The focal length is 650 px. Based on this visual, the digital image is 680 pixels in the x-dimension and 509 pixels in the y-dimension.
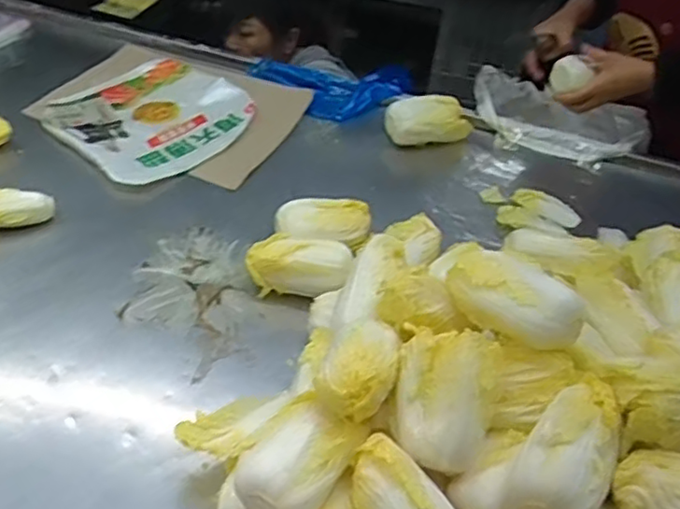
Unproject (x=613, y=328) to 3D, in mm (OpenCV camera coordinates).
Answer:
(293, 79, 715)

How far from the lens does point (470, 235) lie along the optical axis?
987 millimetres

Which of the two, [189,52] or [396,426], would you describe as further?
[189,52]

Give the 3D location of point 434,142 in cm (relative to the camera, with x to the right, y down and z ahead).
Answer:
(16.3, -19.3, 113.5)

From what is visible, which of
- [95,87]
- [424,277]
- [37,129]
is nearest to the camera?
[424,277]

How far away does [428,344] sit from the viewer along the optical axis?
618mm

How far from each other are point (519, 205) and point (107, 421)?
2.230 ft

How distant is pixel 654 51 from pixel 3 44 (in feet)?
3.986

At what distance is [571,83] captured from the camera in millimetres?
1127

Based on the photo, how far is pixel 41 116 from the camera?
3.553 feet

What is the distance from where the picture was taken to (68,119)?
1.087 m

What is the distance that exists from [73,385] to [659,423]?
0.593 m

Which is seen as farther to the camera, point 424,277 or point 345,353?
point 424,277

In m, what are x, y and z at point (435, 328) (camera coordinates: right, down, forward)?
(0.096, 0.074, 0.661)

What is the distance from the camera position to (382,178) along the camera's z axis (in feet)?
3.596

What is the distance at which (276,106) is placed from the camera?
114.2 cm

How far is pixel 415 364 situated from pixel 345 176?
1.740ft

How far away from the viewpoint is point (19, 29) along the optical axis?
129.8 cm

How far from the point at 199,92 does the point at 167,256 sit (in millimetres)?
410

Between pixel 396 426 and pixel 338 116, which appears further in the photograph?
pixel 338 116

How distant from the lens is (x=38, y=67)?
120.1cm

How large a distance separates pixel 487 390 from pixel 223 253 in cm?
44.3

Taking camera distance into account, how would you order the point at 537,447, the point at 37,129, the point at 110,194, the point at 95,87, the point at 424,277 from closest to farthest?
the point at 537,447, the point at 424,277, the point at 110,194, the point at 37,129, the point at 95,87
